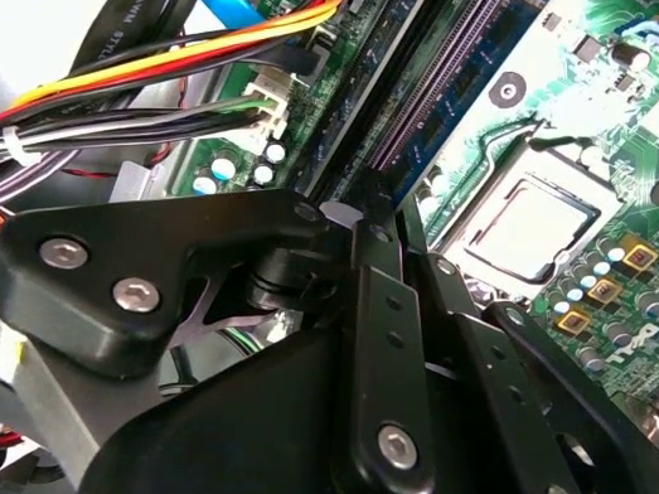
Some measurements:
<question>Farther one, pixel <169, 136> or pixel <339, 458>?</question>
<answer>pixel <169, 136></answer>
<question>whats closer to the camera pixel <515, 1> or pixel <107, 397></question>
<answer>pixel <107, 397></answer>
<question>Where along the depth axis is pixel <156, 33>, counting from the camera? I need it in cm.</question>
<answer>10.6</answer>
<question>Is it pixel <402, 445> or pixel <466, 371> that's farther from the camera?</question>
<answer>pixel <466, 371></answer>
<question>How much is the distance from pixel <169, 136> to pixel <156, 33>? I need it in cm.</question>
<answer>2.3</answer>
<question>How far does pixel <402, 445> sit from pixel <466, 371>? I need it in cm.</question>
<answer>3.0</answer>
